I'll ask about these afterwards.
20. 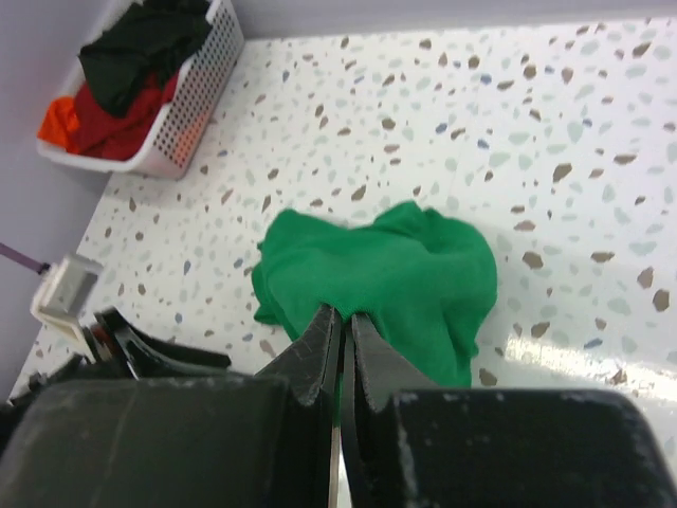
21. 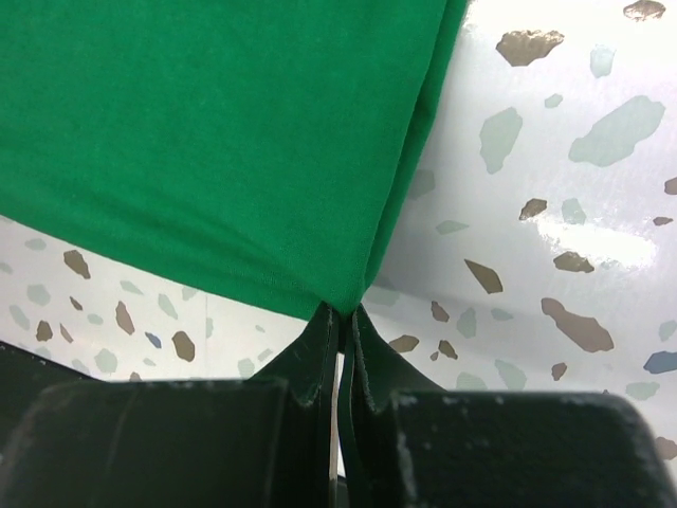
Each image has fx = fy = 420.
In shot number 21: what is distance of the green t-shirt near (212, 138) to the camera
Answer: 16.2 cm
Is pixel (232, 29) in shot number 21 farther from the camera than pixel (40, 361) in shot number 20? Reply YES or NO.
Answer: NO
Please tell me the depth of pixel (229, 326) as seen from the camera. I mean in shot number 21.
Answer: 21.4 cm
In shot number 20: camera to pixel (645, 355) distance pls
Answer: 36.1 cm
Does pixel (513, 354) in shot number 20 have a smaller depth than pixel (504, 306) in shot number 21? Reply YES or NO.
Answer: NO
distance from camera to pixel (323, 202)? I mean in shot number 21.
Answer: 14.9 cm
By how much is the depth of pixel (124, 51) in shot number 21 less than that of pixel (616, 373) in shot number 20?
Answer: 20.0 cm
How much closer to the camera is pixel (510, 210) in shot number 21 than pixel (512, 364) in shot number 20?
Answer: 24.7 cm
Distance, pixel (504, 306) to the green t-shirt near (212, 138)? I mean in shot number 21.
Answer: 13.2 cm
